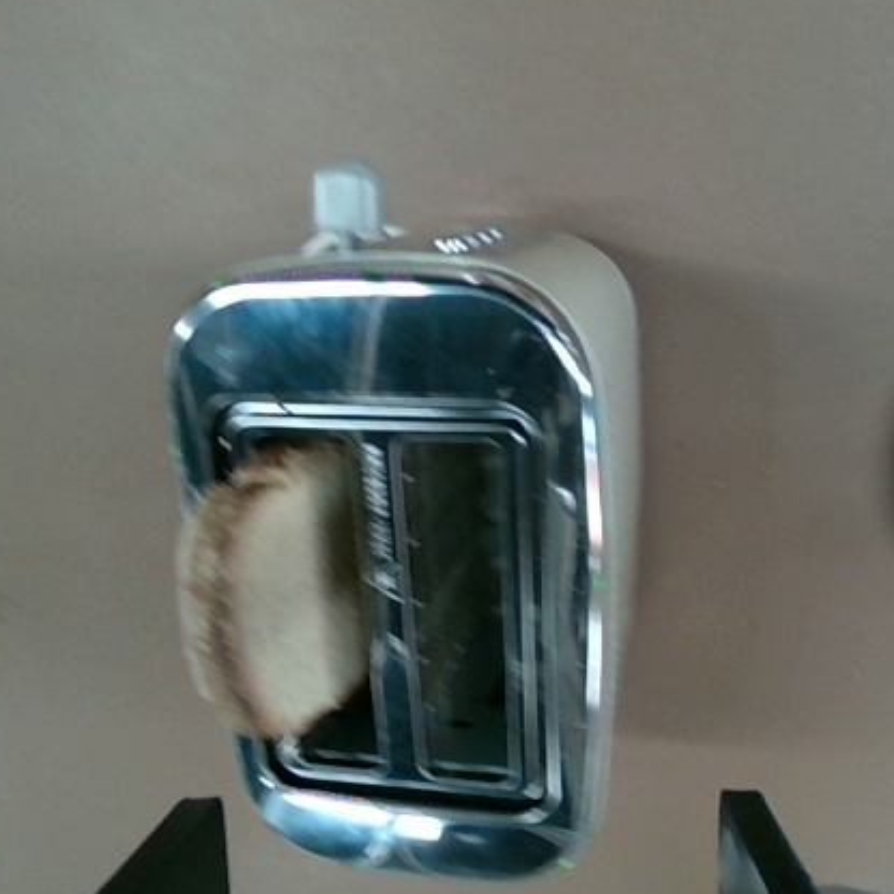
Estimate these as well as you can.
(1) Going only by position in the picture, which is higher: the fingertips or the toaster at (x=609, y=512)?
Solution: the toaster at (x=609, y=512)
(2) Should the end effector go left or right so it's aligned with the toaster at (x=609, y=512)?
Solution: right
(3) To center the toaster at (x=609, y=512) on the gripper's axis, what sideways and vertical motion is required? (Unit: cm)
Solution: right: 3.6, up: 4.7
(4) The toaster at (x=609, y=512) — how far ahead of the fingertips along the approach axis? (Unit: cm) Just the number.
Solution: 12.0
